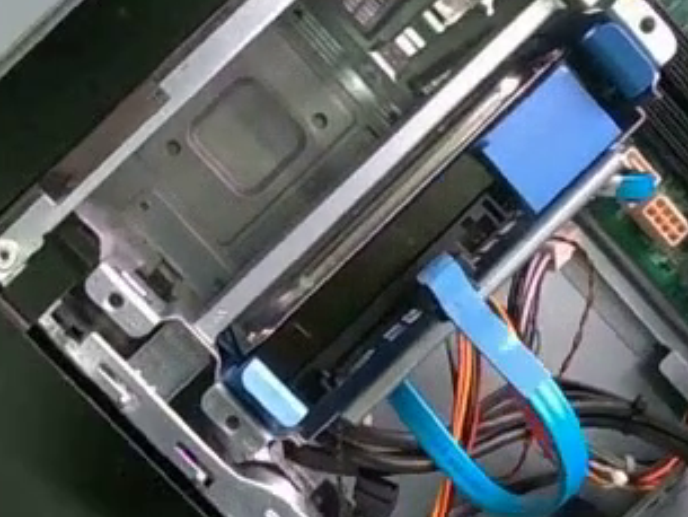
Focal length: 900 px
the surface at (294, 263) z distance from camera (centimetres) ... 19.8
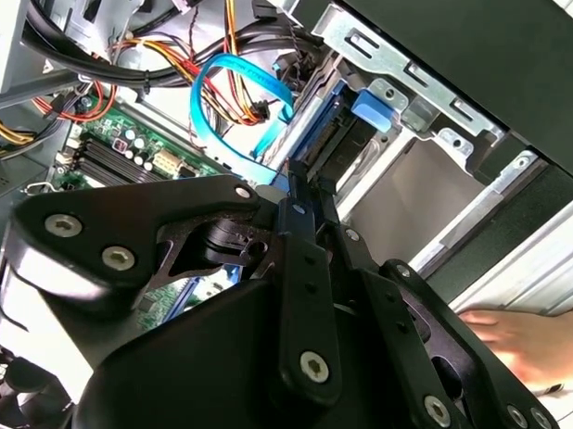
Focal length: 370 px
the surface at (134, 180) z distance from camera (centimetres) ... 32.5
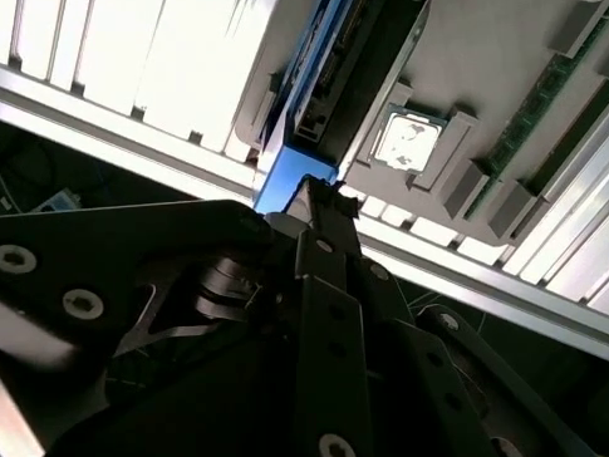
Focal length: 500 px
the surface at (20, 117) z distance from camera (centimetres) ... 31.5
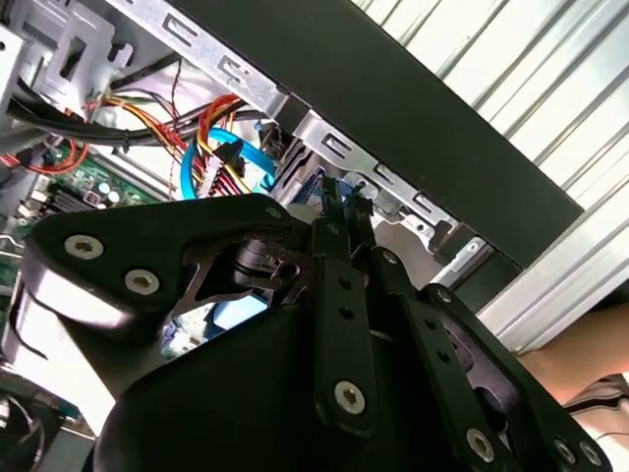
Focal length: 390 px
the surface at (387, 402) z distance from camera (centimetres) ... 7.6
